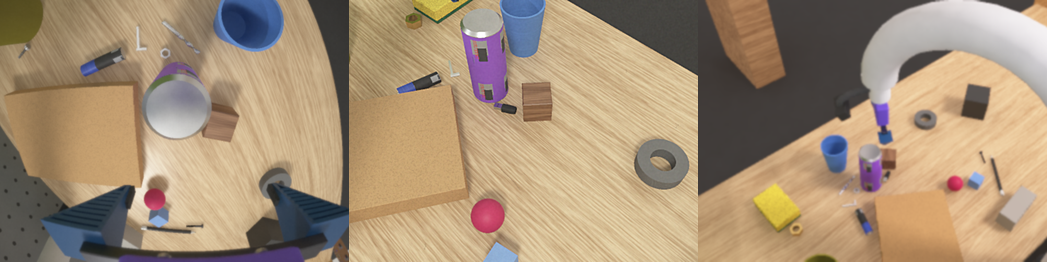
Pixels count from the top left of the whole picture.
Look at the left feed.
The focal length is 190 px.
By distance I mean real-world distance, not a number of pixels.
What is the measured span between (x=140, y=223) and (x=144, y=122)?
0.241 m

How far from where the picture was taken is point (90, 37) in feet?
0.774

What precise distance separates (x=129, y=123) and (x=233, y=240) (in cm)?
39.4

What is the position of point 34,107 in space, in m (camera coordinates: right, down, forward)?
(-0.221, -0.039, 0.247)

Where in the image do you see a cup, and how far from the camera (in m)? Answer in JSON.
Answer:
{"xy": [249, 18], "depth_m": 0.204}

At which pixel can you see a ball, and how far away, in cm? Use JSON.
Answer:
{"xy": [154, 199], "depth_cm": 31.0}

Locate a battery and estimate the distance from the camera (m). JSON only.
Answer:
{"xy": [103, 61], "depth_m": 0.235}

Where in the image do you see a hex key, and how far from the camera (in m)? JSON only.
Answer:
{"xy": [138, 40], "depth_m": 0.235}

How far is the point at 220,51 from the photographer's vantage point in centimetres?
24.3

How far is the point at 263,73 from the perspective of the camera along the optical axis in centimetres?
25.3

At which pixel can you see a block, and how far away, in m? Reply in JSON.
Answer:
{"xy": [221, 123], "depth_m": 0.245}

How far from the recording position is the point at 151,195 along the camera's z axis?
0.313 metres

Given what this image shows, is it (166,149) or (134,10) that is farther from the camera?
(166,149)

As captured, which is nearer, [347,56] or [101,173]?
[101,173]

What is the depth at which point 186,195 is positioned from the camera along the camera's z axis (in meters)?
0.349

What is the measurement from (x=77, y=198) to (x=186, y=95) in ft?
1.181

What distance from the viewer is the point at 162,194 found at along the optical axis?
322mm

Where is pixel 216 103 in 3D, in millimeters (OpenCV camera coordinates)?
(60, -40, 272)

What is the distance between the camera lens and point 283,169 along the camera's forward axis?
31.7 cm

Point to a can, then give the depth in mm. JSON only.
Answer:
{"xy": [176, 103], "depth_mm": 138}

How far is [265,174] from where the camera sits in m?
0.322

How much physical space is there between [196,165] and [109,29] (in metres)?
0.253
